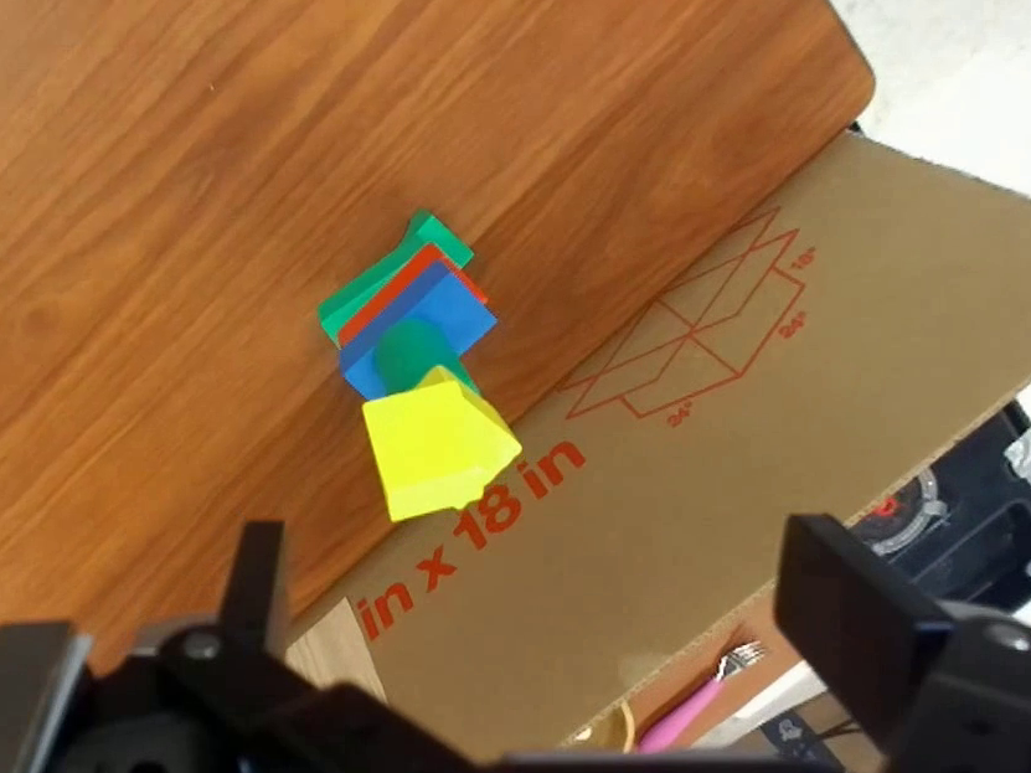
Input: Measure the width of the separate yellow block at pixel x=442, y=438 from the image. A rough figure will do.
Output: 4 cm
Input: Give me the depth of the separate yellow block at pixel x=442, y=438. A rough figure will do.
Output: 27 cm
